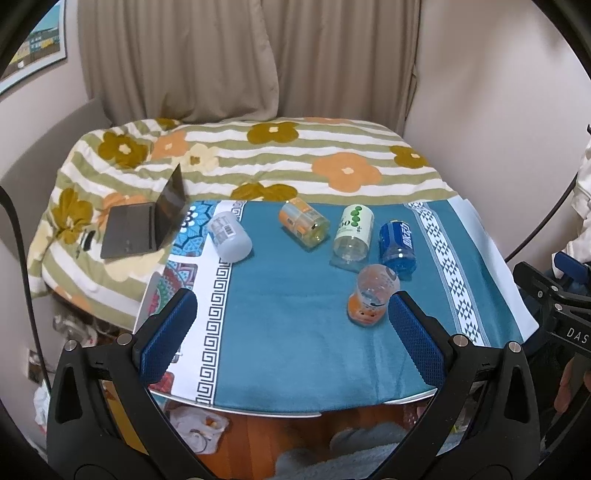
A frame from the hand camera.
### Suppose a pointer is wrongly resting on the blue bottle at pixel x=397, y=250 instead of the small white bottle at pixel x=232, y=242. To fix it, should it slide left or right in the picture?
Left

### Is a small leftward camera yaw a good way to centre the blue bottle at pixel x=397, y=250?
No

